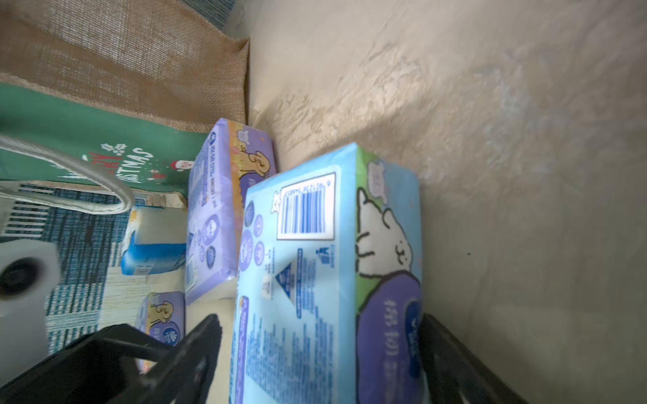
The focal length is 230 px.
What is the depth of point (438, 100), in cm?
12.3
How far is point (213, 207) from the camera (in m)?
0.181
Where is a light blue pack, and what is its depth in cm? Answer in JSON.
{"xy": [329, 309], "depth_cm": 8.4}
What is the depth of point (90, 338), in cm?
16.9
